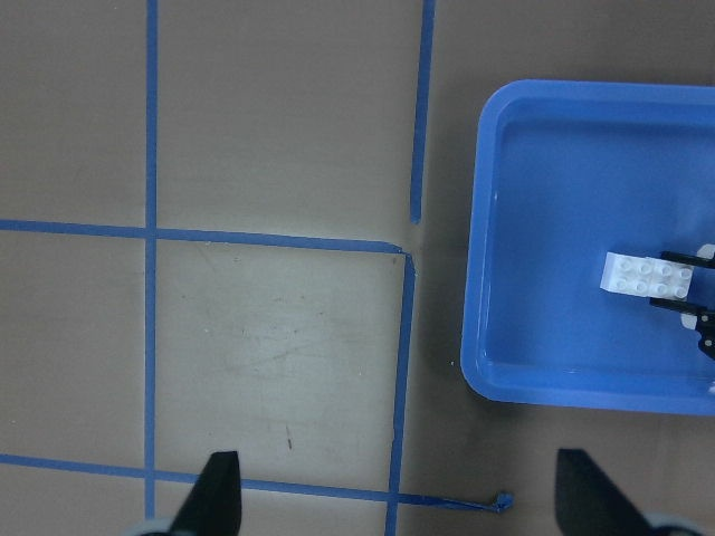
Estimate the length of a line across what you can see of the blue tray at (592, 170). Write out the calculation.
Physical size ≈ 26.5 cm
Edges: (587, 406), (602, 83)
Size in pixels = √((602 − 587)² + (406 − 83)²) = 323 px
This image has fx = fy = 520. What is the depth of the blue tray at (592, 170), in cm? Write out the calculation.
Distance = focal length × physical size / size in pixels = 520 × 26.5 / 323 = 42.7 cm
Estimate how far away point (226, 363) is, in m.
0.49
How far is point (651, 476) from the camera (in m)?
0.47
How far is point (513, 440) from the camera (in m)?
0.48
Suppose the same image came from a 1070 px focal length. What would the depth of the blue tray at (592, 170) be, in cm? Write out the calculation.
Distance = focal length × physical size / size in pixels = 1070 × 26.5 / 323 = 87.8 cm
